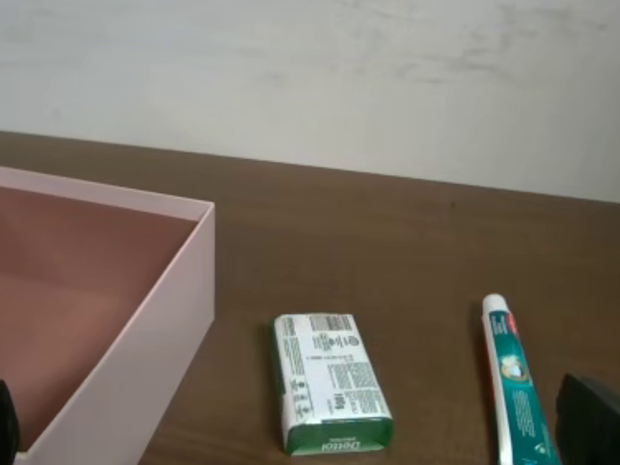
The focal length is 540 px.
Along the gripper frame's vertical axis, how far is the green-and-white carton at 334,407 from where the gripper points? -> 0.138 m down
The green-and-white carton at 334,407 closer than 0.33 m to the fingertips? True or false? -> True
